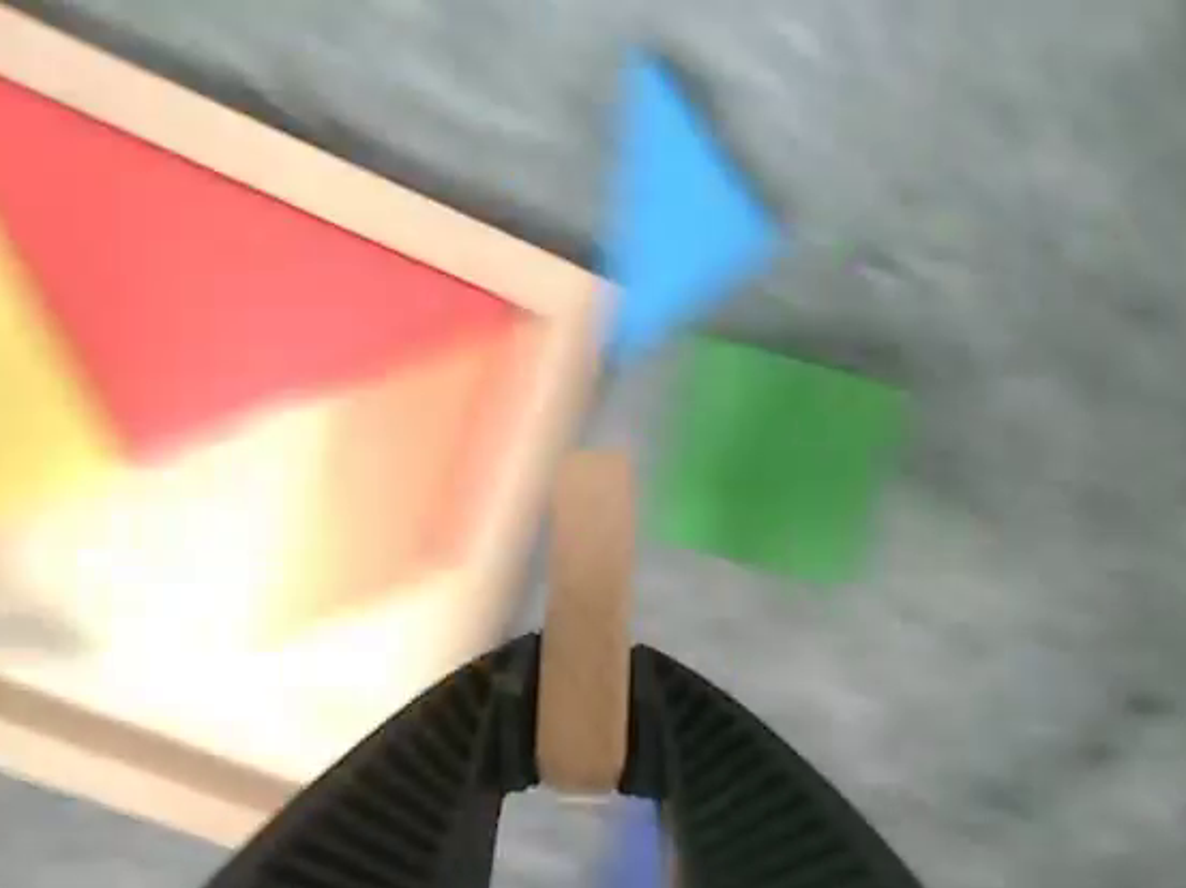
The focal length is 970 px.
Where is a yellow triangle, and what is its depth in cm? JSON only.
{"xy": [22, 438], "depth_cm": 15.6}
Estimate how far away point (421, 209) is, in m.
0.15
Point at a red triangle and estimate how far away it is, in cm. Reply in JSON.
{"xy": [209, 301], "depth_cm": 15.0}
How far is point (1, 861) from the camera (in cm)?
18.8
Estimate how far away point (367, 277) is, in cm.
15.0
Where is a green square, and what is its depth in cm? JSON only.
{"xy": [781, 445], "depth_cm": 15.7}
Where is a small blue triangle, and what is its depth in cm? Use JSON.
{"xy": [691, 230], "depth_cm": 14.9}
